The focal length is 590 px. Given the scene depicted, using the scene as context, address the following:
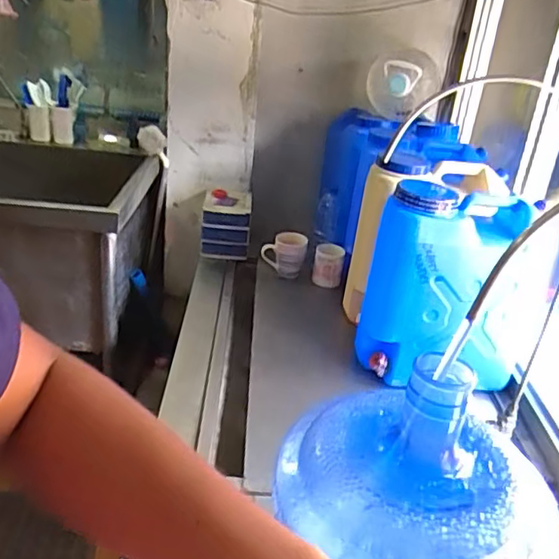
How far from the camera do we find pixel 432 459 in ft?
1.673

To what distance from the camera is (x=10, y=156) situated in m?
1.762

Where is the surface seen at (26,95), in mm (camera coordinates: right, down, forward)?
(-732, -534, 1699)

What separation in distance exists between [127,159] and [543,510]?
1470 millimetres

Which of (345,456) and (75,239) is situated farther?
(75,239)

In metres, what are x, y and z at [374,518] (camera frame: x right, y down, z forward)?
(0.077, 0.194, 0.488)

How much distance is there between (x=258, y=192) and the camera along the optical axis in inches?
67.39

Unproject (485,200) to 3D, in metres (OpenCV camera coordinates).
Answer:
(0.400, -0.154, 1.136)

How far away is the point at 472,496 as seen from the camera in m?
0.509

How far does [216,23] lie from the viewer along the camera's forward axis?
1475mm

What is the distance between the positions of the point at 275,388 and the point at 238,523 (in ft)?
2.906

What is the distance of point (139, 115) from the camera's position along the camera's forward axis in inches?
72.19

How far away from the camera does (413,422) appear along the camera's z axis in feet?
1.689

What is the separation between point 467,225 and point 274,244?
59.7cm

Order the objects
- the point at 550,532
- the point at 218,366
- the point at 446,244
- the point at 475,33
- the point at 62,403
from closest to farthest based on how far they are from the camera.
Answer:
the point at 62,403 < the point at 550,532 < the point at 446,244 < the point at 218,366 < the point at 475,33

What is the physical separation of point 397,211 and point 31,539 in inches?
47.81

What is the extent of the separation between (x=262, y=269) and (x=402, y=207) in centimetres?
58.8

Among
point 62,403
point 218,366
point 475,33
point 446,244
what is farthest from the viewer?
point 475,33

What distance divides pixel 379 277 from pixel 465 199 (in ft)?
0.733

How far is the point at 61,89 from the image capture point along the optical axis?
1.711 metres

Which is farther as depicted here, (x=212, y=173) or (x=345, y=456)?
(x=212, y=173)

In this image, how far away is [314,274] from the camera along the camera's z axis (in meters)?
1.556

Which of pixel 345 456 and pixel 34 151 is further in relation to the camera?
pixel 34 151
